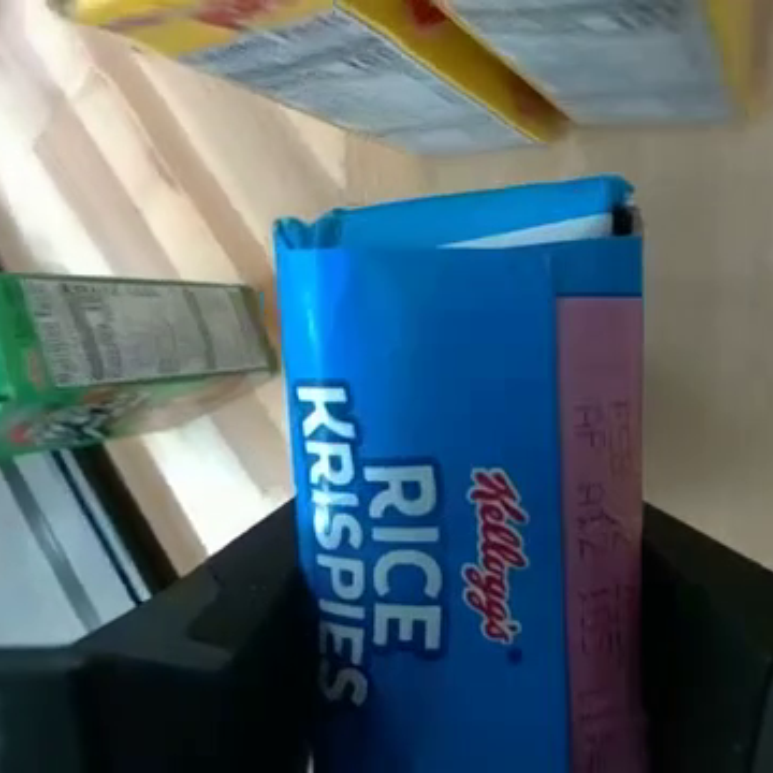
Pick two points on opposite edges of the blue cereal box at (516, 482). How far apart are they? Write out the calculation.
Real size ≈ 3.7 cm
Edge pixels: (295, 500), (641, 472)
Size in pixels = √((641 - 295)² + (500 - 472)²) = 347 px
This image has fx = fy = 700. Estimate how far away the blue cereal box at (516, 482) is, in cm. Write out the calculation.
Depth = focal length × real size / size in pixels = 700 × 3.7 / 347 = 7.5 cm
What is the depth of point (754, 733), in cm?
6.0
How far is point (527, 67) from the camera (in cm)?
13.2
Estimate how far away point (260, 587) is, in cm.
6.9
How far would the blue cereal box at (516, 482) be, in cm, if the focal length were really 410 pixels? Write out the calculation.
Depth = focal length × real size / size in pixels = 410 × 3.7 / 347 = 4.4 cm
